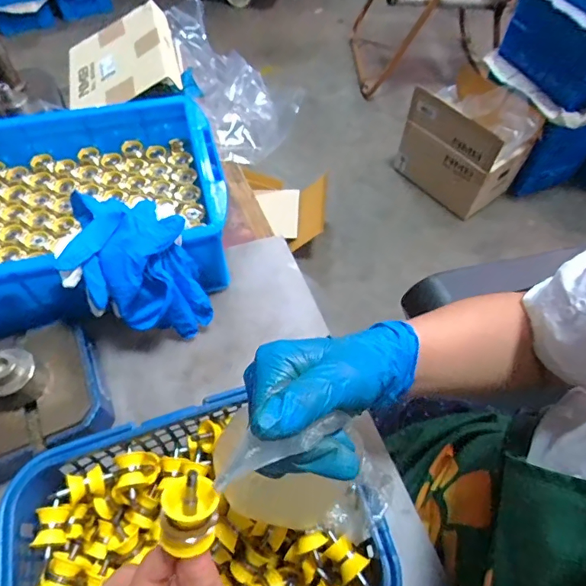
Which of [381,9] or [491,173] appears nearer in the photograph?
[491,173]

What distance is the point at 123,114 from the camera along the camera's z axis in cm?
56.1

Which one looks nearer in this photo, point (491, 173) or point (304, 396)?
point (304, 396)

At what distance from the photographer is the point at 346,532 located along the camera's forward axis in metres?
0.30

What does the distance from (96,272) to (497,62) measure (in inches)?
49.12

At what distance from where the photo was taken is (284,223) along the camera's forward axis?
1.28 metres

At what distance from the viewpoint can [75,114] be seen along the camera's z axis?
0.55 metres

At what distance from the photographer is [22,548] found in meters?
0.30

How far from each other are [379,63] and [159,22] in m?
1.19

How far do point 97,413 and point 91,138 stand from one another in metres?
0.36

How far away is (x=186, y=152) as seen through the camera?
0.57 meters

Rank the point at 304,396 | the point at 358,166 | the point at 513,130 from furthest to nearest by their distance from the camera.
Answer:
the point at 358,166 → the point at 513,130 → the point at 304,396

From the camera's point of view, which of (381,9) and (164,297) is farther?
(381,9)

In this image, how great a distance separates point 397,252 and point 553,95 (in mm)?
562

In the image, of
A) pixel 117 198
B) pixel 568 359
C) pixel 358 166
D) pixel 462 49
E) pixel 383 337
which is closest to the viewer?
pixel 383 337

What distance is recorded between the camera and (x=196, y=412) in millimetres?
339

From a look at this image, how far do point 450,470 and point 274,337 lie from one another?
22.5 cm

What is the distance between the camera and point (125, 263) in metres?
0.41

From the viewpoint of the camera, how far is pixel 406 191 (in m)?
1.38

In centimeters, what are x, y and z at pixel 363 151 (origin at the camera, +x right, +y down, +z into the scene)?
(23.1, -46.4, 144.2)

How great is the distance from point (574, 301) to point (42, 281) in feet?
1.51

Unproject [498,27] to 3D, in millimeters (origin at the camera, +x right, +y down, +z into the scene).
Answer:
(694, -895, 1486)

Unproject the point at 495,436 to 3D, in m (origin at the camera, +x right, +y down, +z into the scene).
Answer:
(0.211, 0.149, 0.458)
